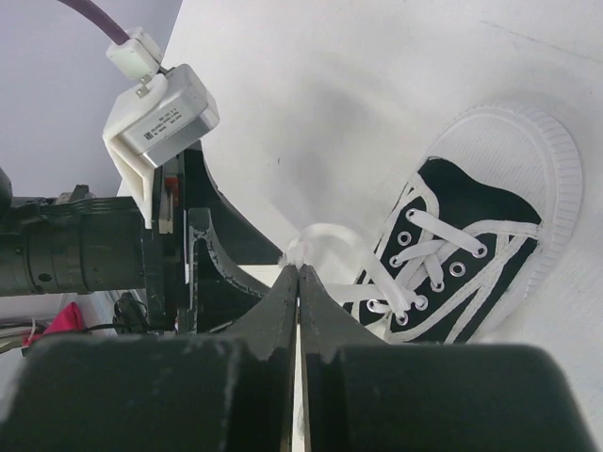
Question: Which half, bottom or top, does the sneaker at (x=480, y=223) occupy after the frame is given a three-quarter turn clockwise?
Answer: top

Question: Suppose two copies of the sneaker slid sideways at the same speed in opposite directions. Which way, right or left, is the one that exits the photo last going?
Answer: left

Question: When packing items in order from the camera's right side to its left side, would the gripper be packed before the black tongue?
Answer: no

